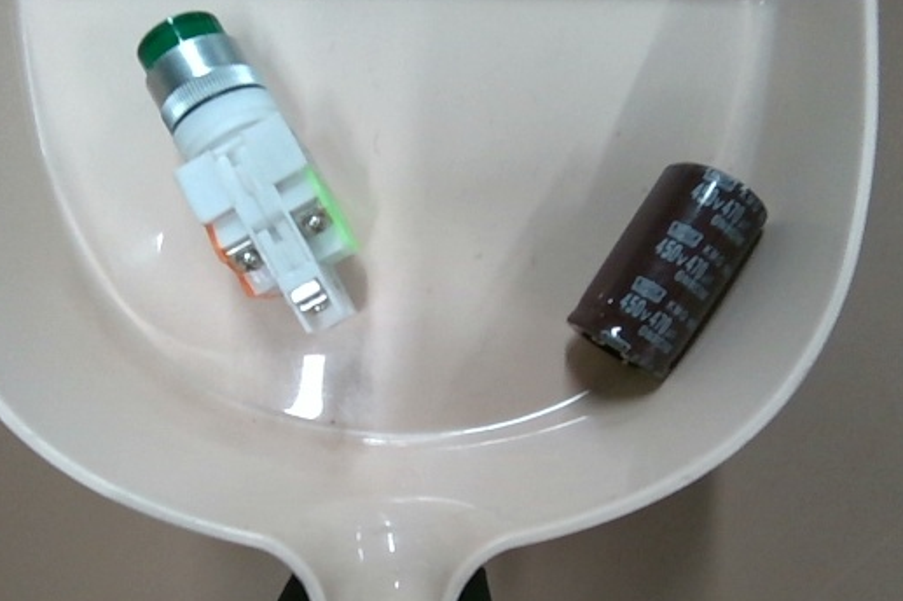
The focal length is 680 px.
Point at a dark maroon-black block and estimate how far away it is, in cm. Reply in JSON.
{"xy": [669, 268], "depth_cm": 18.9}
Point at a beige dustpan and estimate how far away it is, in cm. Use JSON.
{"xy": [475, 142], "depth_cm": 19.9}
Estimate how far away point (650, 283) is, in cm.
18.9
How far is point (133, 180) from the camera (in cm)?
19.7
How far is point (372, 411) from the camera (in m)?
0.199
